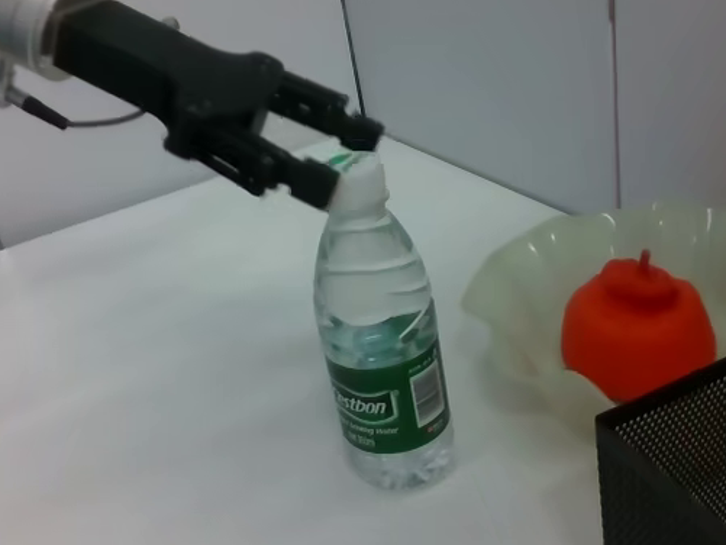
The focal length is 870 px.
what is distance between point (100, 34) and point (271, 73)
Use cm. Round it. 8 centimetres
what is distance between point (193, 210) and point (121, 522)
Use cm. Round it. 43 centimetres
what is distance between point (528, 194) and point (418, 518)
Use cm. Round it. 39 centimetres
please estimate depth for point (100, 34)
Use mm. 405 millimetres
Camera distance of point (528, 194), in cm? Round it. 76 centimetres
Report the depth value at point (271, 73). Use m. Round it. 0.42 metres
